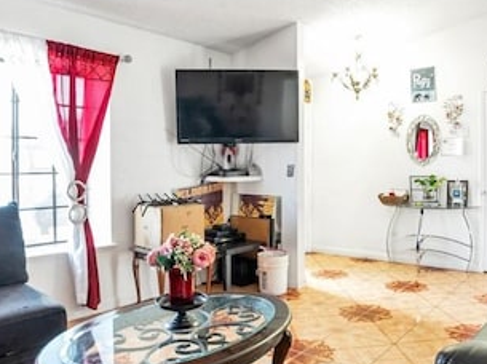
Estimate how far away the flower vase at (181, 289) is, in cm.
222.5
